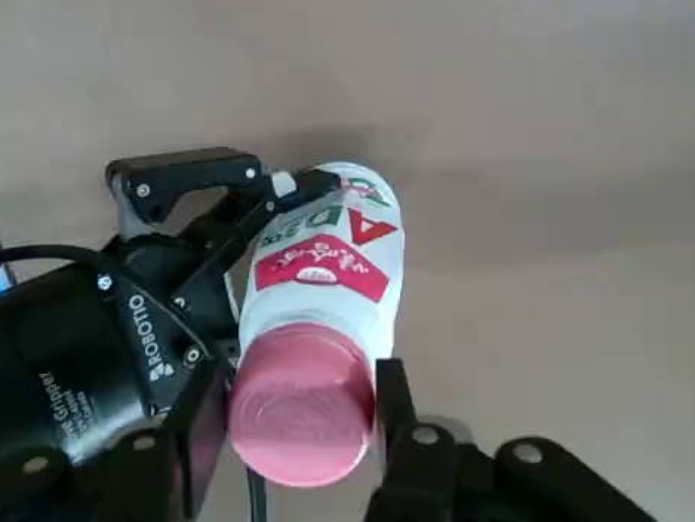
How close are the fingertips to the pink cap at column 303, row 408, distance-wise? About 0.9 centimeters
